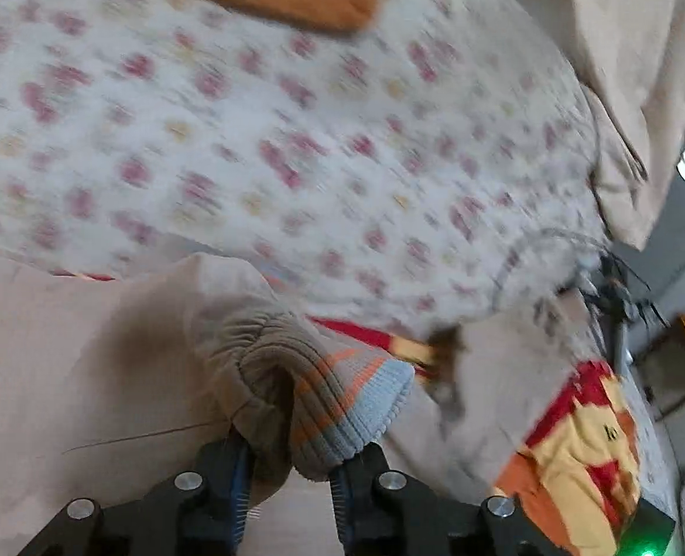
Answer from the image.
(1) which of the point at x=69, y=549 and the point at x=271, y=95 does the camera see from farther away
Solution: The point at x=271, y=95 sits farther back.
(2) Okay, the point at x=147, y=157 versus the point at x=493, y=312: which one's closer to the camera?
Solution: The point at x=147, y=157 is closer to the camera.
(3) Need to know the nearer one: the point at x=156, y=98 or the point at x=437, y=76.
Solution: The point at x=156, y=98 is nearer.
(4) Give me the depth of the point at x=287, y=398.
Solution: The point at x=287, y=398 sits about 9.7 centimeters away.
(5) Tell me the distance between the point at x=271, y=95 and the point at x=147, y=157.
Solution: Approximately 13.1 centimeters.
